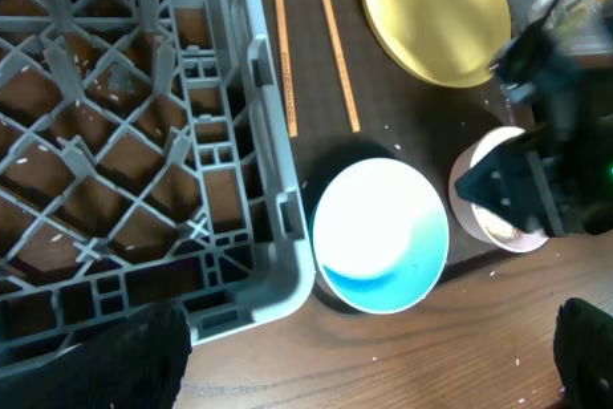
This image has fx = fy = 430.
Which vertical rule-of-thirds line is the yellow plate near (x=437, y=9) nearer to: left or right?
right
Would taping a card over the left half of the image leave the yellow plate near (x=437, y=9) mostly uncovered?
yes
